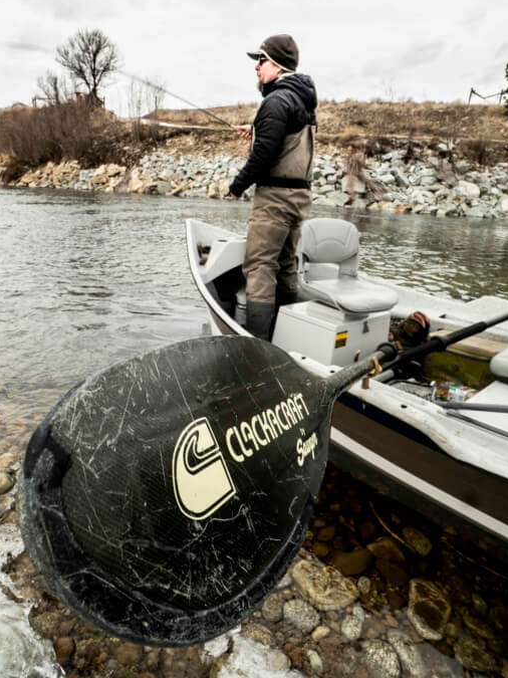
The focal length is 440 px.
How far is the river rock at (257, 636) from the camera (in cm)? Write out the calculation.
Opposite edges: (242, 627), (273, 643)
Physical span ≈ 15.7 cm
Span in pixels = √((273 − 242)² + (643 − 627)²) = 35 px
Depth = focal length × physical span / span in pixels = 440 × 15.7 / 35 = 197.4 cm
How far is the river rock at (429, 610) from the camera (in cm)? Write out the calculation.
Opposite edges: (428, 580), (428, 640)
Physical span ≈ 28.8 cm
Span in pixels = 640 − 580 = 60 px
Depth = focal length × physical span / span in pixels = 440 × 28.8 / 60 = 211.2 cm
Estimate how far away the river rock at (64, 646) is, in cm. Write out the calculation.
Opposite edges: (62, 632), (62, 664)
Physical span ≈ 13.1 cm
Span in pixels = 664 − 632 = 32 px
Depth = focal length × physical span / span in pixels = 440 × 13.1 / 32 = 180.1 cm
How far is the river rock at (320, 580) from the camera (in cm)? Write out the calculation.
Opposite edges: (293, 564), (352, 604)
Physical span ≈ 36.2 cm
Span in pixels = √((352 − 293)² + (604 − 564)²) = 71 px
Depth = focal length × physical span / span in pixels = 440 × 36.2 / 71 = 224.3 cm
